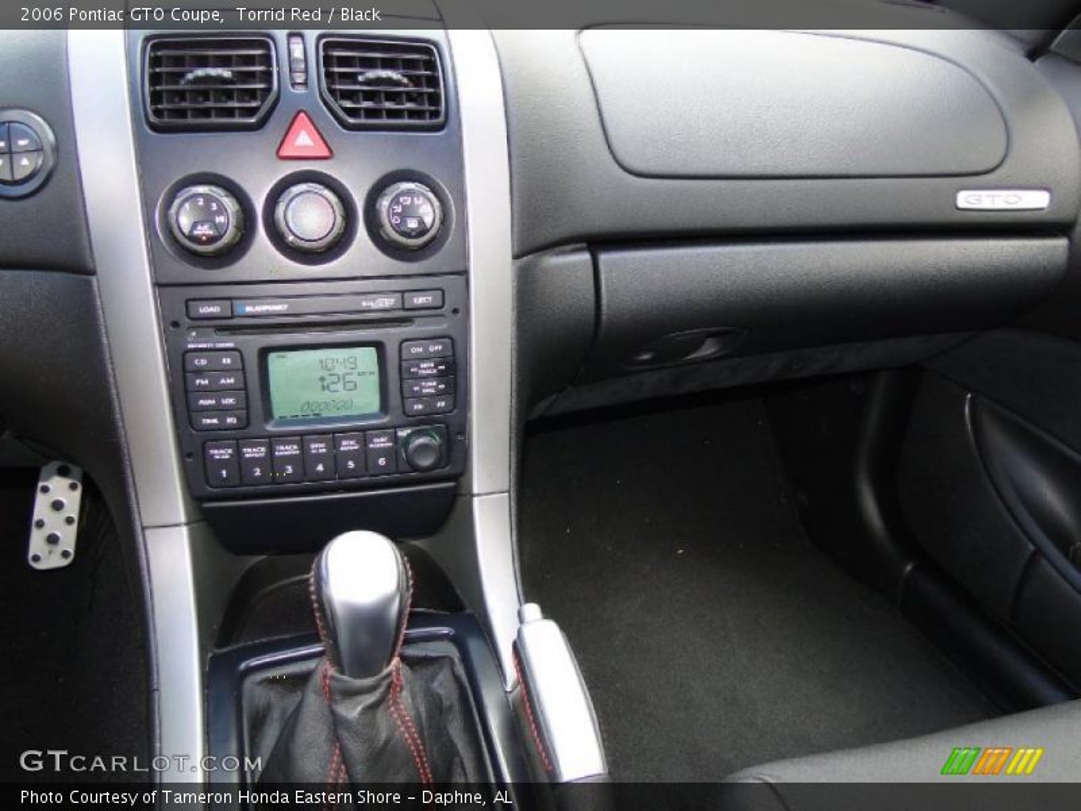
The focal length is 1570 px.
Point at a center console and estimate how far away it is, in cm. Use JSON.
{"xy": [316, 371], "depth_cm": 95.9}
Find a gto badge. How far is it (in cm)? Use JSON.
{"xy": [1004, 199], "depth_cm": 112.3}
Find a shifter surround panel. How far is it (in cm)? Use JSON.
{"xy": [307, 657], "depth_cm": 95.8}
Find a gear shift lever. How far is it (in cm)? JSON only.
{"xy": [376, 684], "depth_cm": 83.8}
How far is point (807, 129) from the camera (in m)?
1.067
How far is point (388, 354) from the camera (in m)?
0.967
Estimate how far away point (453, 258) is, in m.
0.968
